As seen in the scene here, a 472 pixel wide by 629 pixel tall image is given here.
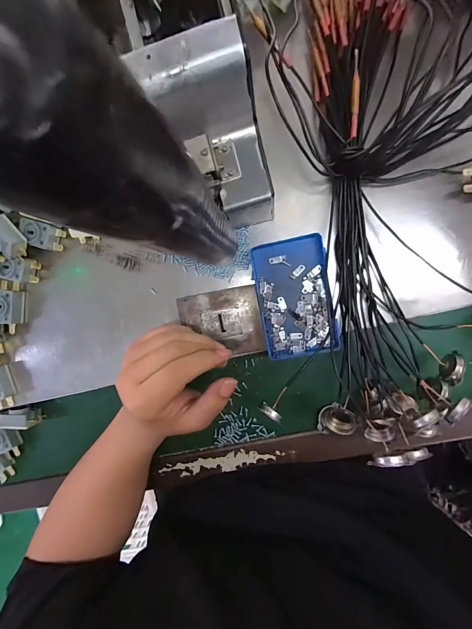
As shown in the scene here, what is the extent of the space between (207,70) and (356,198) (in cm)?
16.9

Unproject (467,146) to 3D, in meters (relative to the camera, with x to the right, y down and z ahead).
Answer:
(0.238, -0.172, 0.312)

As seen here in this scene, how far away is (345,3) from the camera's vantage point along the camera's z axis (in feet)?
0.85

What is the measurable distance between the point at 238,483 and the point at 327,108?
39.1 centimetres

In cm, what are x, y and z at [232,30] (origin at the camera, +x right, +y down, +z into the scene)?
(-0.2, -15.0, 16.1)

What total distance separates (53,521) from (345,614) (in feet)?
0.96

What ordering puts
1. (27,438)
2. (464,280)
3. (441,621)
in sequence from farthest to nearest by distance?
1. (27,438)
2. (464,280)
3. (441,621)

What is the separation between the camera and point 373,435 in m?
0.27

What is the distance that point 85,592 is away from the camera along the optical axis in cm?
28.2

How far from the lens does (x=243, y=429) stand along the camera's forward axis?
0.35m

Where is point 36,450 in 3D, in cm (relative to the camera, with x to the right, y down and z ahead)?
(-25.6, 17.5, 39.1)

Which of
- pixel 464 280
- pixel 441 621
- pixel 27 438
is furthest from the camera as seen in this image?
pixel 27 438

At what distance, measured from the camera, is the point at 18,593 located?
0.29 meters

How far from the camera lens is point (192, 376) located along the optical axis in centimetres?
22.8

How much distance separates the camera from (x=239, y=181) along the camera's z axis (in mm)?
231

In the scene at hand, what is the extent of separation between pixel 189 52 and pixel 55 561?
1.456ft

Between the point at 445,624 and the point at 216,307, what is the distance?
28.2 centimetres

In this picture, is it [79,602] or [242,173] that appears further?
[79,602]

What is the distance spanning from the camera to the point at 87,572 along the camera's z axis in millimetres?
300

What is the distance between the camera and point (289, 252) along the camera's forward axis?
30.2 centimetres

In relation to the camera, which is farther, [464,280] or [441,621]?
[464,280]

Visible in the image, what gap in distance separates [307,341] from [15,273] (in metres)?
0.32

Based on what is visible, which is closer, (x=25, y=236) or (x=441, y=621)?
(x=441, y=621)
